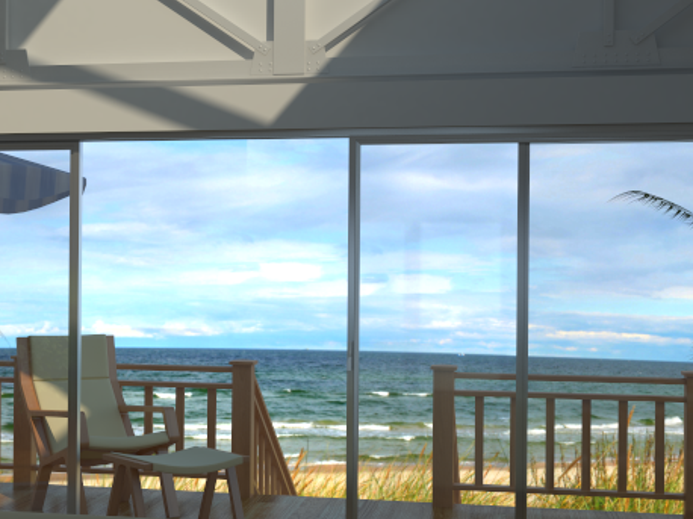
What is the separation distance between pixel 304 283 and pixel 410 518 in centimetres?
679

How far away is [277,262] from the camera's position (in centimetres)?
1267

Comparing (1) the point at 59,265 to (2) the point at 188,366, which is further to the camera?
(2) the point at 188,366

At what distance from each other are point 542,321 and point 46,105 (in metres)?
2.44

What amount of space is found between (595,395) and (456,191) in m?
1.06

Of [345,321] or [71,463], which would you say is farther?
[345,321]

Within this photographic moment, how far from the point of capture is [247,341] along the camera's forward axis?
41.5 feet

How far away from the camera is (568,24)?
595 centimetres

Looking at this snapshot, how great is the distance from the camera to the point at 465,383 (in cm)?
595

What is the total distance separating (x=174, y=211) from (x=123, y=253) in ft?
2.07

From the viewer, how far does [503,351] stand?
5933mm

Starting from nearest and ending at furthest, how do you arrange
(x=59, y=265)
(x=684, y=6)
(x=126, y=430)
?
1. (x=684, y=6)
2. (x=59, y=265)
3. (x=126, y=430)

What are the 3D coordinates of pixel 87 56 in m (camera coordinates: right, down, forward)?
(-1.21, -0.95, 6.20)

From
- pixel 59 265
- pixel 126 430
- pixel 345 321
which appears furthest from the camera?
pixel 345 321

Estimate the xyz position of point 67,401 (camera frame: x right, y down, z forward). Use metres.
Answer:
(-1.31, 0.67, 6.22)

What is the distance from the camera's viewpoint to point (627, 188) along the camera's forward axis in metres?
5.88

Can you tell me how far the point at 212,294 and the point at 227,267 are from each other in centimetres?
29

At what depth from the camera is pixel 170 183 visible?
496 inches

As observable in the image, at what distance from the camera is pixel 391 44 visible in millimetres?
6035

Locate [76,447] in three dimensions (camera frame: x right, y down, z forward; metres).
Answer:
(-1.26, 0.88, 6.19)

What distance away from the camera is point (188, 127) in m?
6.04

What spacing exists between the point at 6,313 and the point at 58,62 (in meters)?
1.22
